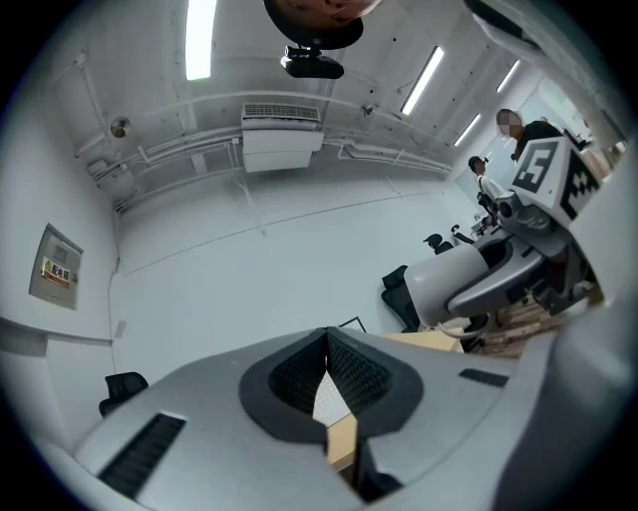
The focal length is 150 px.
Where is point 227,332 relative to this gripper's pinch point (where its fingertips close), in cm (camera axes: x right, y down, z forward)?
(-75.5, 58.6, 92.3)

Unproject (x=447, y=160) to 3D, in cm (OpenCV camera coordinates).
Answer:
(445.4, -329.9, 379.1)

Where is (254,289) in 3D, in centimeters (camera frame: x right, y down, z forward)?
(-57.2, 31.4, 124.9)

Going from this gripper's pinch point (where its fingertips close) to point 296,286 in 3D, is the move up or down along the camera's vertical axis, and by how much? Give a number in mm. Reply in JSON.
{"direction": "down", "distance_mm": 247}

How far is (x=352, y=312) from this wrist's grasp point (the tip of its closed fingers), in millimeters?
1403

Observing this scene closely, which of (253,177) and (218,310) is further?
(253,177)

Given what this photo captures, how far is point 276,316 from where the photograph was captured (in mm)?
1199

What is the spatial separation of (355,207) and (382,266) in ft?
3.052

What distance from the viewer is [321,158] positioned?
8.038ft

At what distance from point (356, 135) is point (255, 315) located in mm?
2891

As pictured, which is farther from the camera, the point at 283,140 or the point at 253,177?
the point at 253,177

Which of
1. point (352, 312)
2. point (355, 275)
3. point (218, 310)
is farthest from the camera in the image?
point (355, 275)

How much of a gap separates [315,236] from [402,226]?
1465 mm

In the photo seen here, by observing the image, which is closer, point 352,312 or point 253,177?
point 352,312

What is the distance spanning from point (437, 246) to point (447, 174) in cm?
492.6

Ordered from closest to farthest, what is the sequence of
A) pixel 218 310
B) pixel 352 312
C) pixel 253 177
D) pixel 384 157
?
pixel 218 310, pixel 352 312, pixel 253 177, pixel 384 157

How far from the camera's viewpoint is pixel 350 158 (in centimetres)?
201.3

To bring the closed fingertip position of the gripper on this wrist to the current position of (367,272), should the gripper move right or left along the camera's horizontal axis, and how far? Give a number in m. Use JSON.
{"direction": "right", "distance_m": 0.525}

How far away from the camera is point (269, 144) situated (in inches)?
55.51

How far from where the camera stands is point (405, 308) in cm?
126.9

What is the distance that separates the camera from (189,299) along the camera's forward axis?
1.043 metres

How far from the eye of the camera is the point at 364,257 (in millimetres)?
1704

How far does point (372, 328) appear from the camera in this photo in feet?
4.455

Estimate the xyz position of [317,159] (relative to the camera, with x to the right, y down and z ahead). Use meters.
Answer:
(-0.036, -1.689, 2.403)

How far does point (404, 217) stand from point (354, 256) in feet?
4.544

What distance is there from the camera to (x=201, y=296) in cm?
109.0

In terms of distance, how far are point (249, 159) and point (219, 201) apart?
0.602 m
